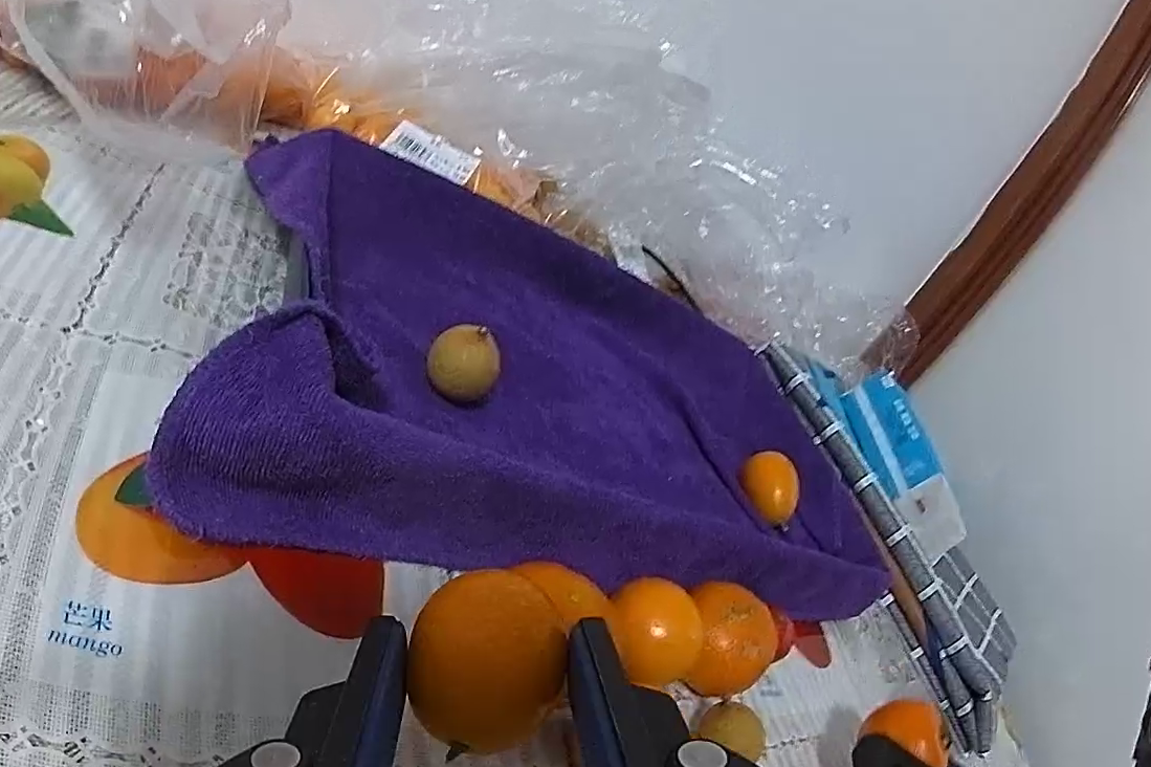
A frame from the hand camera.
Input: Tap the yellowish round fruit located at x=464, y=362 on its left side, camera view. Does the yellowish round fruit located at x=464, y=362 end up closer or farther, relative to the small orange located at x=656, y=621?
Output: closer
Input: With only the camera's flash as light, would the yellowish round fruit located at x=464, y=362 receive less flash light than the oval orange fruit located at x=487, y=644?
Output: yes
